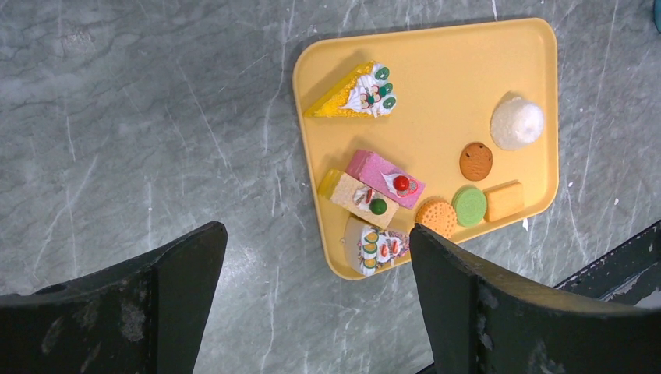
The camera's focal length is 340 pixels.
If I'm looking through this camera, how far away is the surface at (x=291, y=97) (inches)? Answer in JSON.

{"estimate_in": 11.4}

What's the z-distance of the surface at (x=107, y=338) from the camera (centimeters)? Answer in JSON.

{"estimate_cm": 7.0}

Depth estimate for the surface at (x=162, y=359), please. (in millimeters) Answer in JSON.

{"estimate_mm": 94}

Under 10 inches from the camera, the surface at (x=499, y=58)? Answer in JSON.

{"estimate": false}

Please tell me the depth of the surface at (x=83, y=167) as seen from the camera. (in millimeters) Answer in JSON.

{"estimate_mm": 245}

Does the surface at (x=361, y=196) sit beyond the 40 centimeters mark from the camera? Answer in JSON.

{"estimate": false}

